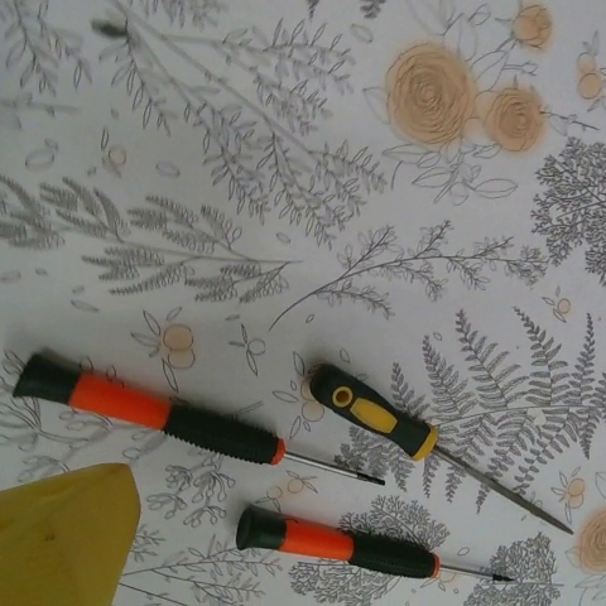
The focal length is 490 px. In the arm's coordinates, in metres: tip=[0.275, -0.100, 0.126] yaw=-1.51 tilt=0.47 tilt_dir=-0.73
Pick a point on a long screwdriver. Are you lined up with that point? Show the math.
Long screwdriver: pixel (263, 529)
Going straight down, the gripper lands at: (285, 357)
Error right in the picture ≈ -0.013 m
Error up in the picture ≈ -0.066 m
Picture right, in the arm's axes = (cos(yaw), sin(yaw)) = (cos(-1.51), sin(-1.51)) = (0.061, -0.998)
Picture up, in the arm's axes = (-sin(yaw), cos(yaw)) = (0.998, 0.061)
Move = error right × picture right + error up × picture up = -0.013 × (0.061, -0.998) + (-0.066) × (0.998, 0.061) = (-0.067, 0.009) m
Target = tip + move = (0.275, -0.100) + (-0.067, 0.009) = (0.208, -0.091) m
Distance to move = √((-0.067)² + 0.009²) = 0.068 m
Lined up (within 0.02 m)? 0.068 ≥ 0.02, so no
